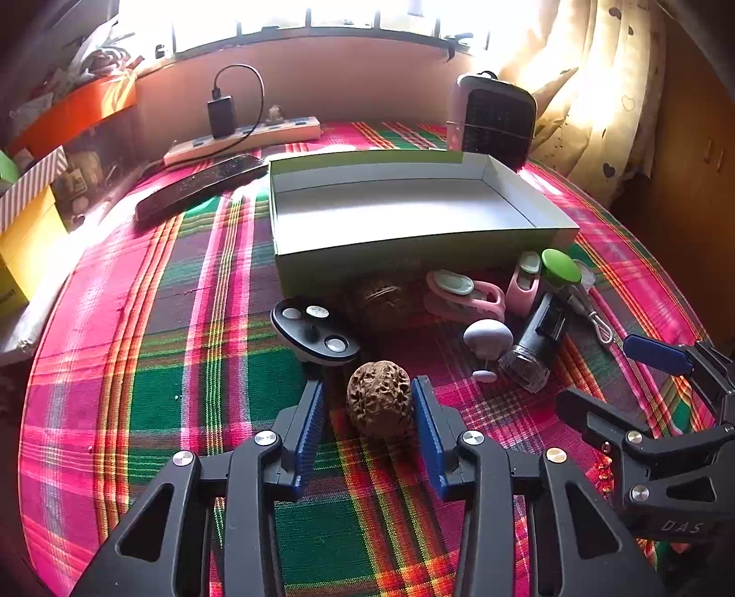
- What's the end-to-end length of the black disc gadget near (320, 334)? Tell me briefly.
- That's around 4.3 cm.
- width of the walnut near (379, 390)? Tell me briefly.
- About 2.5 cm, judging by the image.
- Find the true width of the black disc gadget near (320, 334). Tell me briefly.
- Around 2.6 cm across.
- Identify the one closer to the camera: the walnut near (379, 390) or the black disc gadget near (320, 334). Tell me briefly.
- The walnut, I think.
